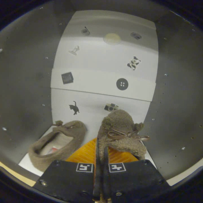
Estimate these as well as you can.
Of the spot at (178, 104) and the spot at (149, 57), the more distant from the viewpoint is the spot at (149, 57).
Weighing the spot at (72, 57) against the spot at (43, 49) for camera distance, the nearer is the spot at (43, 49).
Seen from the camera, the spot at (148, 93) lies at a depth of 27 cm.
